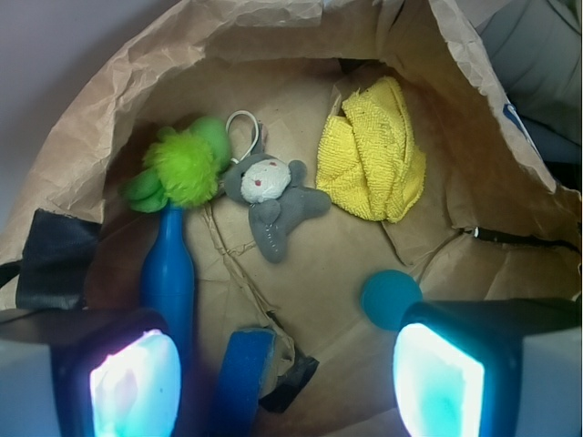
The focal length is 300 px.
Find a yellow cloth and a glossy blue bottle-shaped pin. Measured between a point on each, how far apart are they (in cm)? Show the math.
Yellow cloth: pixel (373, 159), depth ≈ 18.4 cm
Glossy blue bottle-shaped pin: pixel (168, 277), depth ≈ 17.8 cm
Gap in the image plane ≈ 14.3 cm
Depth gap = 18.4 - 17.8 = 0.6 cm
Total distance = sqrt(gap in the image plane^2 + depth gap^2) = sqrt(14.3^2 + 0.6^2) = 14.3 cm
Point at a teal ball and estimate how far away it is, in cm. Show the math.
Pixel: (390, 296)
Edge pixels: (370, 320), (406, 274)
Apparent size = sqrt((406 - 370)^2 + (320 - 274)^2) = 58 px
True size ≈ 3.9 cm
Depth = focal length * true size / apparent size = 300 * 3.9 / 58 = 20.2 cm
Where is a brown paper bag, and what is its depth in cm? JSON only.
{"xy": [109, 109], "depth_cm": 11.5}
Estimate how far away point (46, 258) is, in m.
0.10
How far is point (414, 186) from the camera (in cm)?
21.5
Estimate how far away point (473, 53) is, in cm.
11.7
